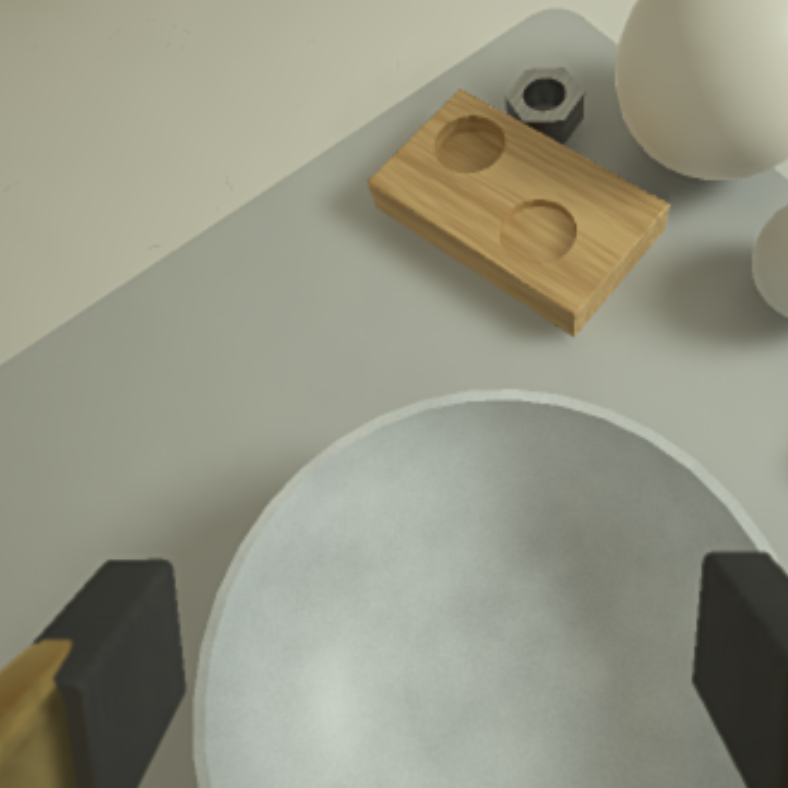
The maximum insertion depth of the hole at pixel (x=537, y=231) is 0.4 centimetres.
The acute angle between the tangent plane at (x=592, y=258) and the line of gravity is 90°.
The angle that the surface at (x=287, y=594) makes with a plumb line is 33°.
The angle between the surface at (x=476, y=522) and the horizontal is 33°.
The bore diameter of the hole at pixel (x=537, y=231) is 2.7 centimetres.
